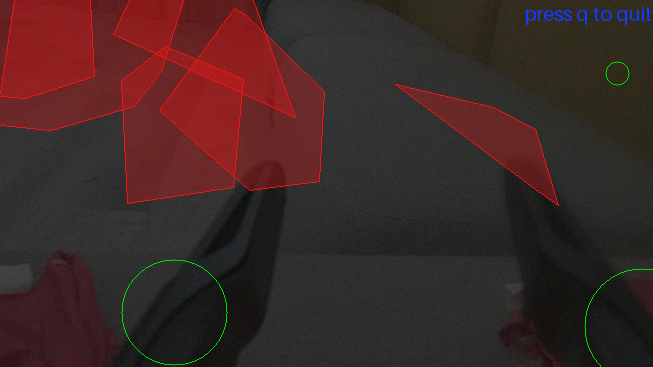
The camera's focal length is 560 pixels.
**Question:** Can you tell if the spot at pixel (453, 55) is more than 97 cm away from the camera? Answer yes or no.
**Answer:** yes

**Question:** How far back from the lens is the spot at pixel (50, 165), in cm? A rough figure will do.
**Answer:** 140

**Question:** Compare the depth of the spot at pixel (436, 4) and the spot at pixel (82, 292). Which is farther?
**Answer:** spot at pixel (436, 4)

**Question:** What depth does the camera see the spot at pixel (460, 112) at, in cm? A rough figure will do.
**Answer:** 88

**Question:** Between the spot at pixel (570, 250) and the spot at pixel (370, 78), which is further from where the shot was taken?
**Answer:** spot at pixel (370, 78)

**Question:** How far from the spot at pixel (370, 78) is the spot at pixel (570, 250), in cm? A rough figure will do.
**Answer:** 98

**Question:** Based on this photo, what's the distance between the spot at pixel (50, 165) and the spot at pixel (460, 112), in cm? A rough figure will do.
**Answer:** 101

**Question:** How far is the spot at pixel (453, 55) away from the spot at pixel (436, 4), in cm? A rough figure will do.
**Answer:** 72

